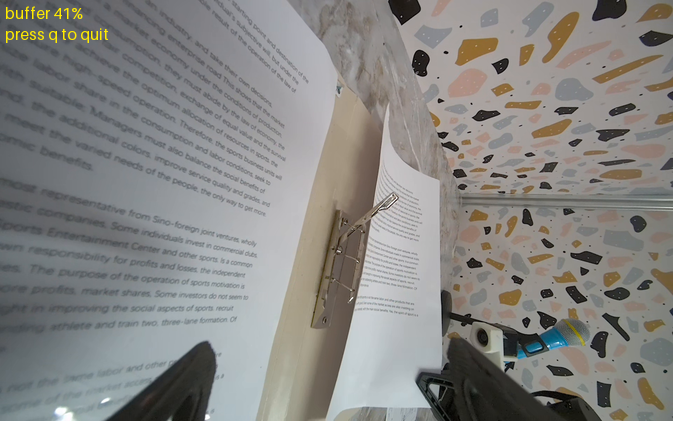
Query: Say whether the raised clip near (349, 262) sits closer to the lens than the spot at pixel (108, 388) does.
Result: nope
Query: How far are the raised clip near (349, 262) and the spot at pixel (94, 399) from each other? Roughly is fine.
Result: ~18 centimetres
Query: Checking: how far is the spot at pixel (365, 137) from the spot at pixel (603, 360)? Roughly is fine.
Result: ~82 centimetres
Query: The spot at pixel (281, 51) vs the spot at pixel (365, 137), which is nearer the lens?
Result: the spot at pixel (281, 51)
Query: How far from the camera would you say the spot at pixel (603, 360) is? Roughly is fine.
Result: ~58 centimetres
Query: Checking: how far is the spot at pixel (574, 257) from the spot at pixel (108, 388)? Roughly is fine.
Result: ~93 centimetres
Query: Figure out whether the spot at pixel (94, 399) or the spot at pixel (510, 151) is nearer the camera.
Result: the spot at pixel (94, 399)
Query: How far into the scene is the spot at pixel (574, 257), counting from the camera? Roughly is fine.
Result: ~64 centimetres
